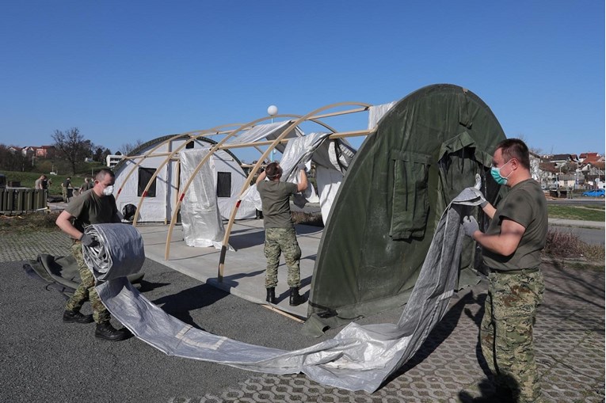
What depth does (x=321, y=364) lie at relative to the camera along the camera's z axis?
12.6 feet

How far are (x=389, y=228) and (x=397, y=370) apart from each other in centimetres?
238

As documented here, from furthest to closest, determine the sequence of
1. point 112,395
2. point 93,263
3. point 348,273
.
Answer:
1. point 348,273
2. point 93,263
3. point 112,395

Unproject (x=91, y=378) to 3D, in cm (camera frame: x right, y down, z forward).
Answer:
(-184, 155, 359)

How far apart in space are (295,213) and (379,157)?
41.0ft

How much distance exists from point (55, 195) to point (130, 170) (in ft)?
60.5

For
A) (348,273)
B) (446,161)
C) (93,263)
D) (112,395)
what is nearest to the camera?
(112,395)

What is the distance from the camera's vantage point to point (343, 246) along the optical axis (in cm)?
517

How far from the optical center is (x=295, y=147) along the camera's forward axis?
20.9 ft

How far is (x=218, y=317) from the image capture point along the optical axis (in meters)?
5.37

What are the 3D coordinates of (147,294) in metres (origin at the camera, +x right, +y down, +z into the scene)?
(-2.36, 1.42, 6.28)

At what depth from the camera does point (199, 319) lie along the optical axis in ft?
17.3

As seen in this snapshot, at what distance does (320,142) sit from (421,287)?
325 cm

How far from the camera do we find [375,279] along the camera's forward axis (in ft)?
18.5

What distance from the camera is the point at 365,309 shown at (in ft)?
17.8

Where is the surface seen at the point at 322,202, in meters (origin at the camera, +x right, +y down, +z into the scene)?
(0.36, 0.01, 7.55)

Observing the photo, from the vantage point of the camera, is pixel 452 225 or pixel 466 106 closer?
pixel 452 225

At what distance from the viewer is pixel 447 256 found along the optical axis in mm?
3672

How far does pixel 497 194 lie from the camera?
7.95 metres

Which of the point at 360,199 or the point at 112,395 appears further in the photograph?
the point at 360,199

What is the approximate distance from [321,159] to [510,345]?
4954 mm

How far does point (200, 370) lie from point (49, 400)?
119 centimetres

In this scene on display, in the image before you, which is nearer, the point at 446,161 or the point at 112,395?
the point at 112,395
